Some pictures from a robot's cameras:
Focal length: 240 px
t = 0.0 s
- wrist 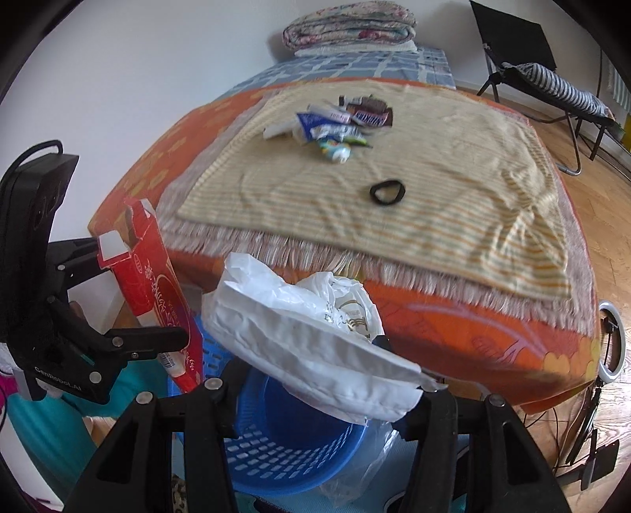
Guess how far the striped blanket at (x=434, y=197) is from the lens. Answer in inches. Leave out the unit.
9.1

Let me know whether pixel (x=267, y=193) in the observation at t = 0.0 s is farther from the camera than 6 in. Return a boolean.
True

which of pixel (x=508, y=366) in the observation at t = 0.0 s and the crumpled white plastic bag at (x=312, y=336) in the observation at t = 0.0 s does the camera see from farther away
pixel (x=508, y=366) in the observation at t = 0.0 s

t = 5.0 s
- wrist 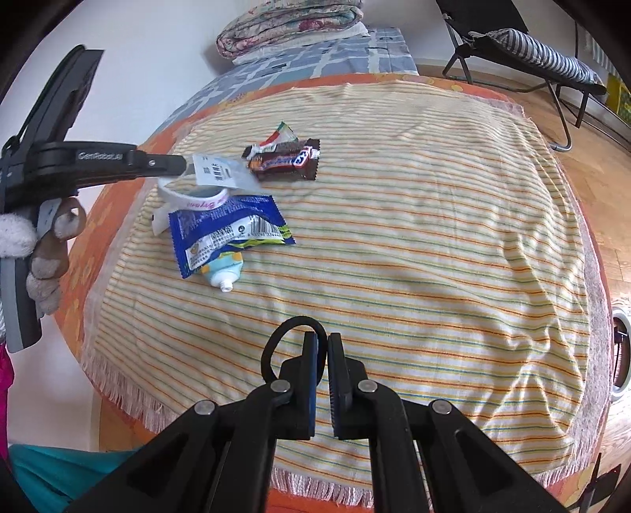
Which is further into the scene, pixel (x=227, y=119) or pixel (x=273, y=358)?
pixel (x=227, y=119)

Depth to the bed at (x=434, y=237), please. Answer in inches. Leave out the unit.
6.5

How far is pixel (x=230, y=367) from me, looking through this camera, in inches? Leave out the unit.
6.4

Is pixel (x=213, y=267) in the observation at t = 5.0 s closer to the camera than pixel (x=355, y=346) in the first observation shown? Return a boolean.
False

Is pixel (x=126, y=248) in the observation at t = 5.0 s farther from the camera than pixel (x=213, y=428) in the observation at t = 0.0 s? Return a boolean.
True

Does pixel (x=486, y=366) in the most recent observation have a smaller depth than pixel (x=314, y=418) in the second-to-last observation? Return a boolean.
True

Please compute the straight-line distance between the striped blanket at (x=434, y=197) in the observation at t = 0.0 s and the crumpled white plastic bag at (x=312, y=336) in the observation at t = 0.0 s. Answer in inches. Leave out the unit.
9.1

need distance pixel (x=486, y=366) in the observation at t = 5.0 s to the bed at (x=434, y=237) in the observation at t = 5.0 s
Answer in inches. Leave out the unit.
3.9

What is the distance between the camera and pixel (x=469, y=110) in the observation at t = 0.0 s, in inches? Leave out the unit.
12.8

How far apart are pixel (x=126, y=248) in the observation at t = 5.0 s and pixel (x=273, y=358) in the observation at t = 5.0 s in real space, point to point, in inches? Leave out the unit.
11.2

